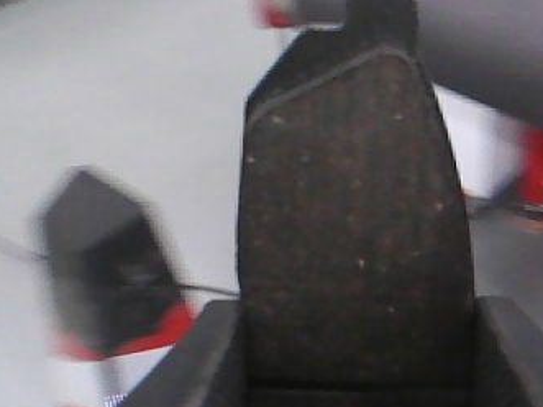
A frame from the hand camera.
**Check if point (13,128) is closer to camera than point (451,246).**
No

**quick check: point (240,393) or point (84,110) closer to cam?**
Point (240,393)

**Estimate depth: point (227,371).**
Roughly 11 cm

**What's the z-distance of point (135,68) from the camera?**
Roughly 246 cm

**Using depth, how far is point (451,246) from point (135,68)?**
Roughly 243 cm

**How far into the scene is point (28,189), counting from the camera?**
Roughly 204 cm

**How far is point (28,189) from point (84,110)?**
Roughly 35 cm

